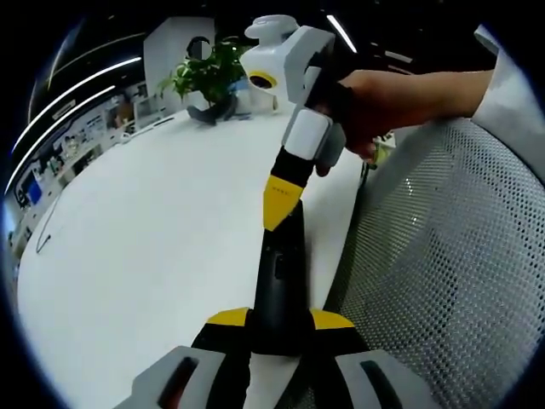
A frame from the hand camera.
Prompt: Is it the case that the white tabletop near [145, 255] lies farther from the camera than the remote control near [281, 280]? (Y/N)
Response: Y

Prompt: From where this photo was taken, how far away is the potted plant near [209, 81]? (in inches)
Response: 17.0in

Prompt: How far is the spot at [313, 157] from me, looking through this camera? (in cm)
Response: 10.7cm

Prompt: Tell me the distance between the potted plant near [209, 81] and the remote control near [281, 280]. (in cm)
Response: 64.0cm

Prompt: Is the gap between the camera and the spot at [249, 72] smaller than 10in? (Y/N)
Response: Y

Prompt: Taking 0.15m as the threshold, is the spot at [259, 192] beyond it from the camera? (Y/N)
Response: Y

